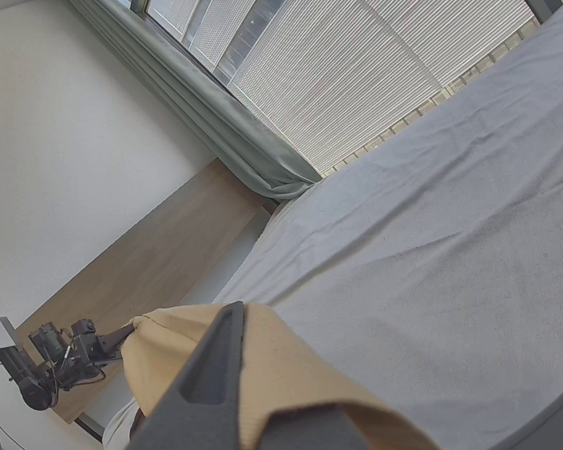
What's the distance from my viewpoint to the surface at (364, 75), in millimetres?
Roughly 988 mm
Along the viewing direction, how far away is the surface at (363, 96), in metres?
Roughly 1.056 m
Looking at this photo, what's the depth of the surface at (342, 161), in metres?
Roughly 1.329 m
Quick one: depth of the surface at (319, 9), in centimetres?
Roughly 85.3 cm
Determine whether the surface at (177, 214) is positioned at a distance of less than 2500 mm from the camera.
Yes
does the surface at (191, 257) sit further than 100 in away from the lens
No
